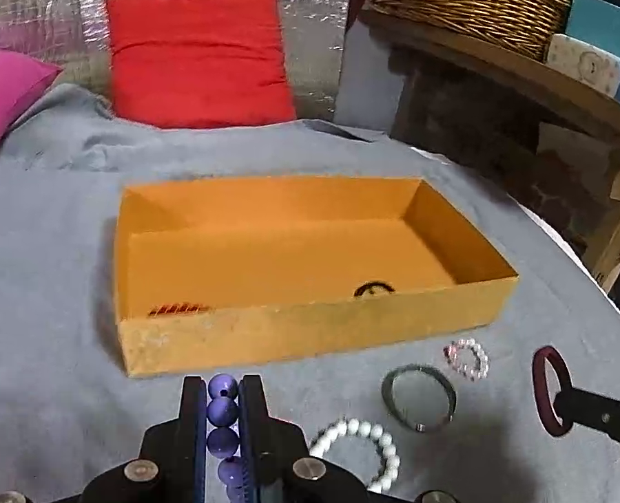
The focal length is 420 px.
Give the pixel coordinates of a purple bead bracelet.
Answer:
[223,413]

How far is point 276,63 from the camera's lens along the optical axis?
2.982ft

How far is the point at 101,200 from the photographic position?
1.616 ft

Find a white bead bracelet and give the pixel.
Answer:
[375, 451]

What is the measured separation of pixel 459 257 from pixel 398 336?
15.7cm

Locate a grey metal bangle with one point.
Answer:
[417, 400]

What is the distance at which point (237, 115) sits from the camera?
84.5 centimetres

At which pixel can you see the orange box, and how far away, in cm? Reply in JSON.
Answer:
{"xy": [313, 327], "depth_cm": 31.9}

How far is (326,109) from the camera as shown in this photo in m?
1.172

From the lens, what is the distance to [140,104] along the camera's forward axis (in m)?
0.778

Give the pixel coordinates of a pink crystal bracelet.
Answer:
(468, 358)

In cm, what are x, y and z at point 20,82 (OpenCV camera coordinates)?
(-43.2, -27.9, 50.8)

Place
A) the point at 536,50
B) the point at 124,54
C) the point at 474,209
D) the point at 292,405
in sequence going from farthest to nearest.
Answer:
1. the point at 124,54
2. the point at 536,50
3. the point at 474,209
4. the point at 292,405

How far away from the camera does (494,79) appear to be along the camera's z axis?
703 millimetres

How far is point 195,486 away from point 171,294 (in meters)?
0.319

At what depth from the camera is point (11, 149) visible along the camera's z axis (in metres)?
0.502

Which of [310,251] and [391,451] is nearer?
[391,451]

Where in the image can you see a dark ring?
[375, 290]

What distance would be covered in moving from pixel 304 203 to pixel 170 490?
0.431 m

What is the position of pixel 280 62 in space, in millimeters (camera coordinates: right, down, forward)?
(-52, -438, 916)

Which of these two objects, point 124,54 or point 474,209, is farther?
point 124,54

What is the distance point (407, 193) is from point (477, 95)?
0.759m

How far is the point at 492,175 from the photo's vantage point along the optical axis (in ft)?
3.504
